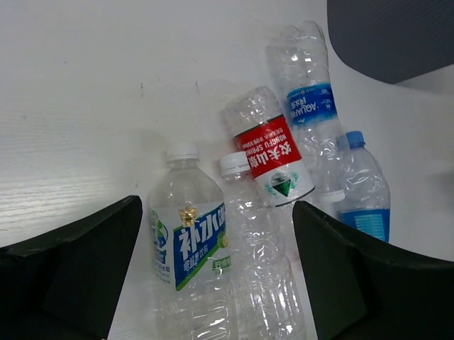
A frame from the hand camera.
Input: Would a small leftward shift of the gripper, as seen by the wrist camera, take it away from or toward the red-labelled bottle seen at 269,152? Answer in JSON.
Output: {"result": "away from"}
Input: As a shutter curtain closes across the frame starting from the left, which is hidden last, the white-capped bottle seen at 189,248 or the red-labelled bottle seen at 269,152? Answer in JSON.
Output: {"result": "the red-labelled bottle"}
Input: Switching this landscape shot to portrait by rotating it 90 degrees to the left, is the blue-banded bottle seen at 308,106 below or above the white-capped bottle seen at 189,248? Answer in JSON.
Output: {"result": "above"}
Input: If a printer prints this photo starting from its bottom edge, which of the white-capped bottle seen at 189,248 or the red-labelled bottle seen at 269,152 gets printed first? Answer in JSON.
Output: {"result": "the white-capped bottle"}
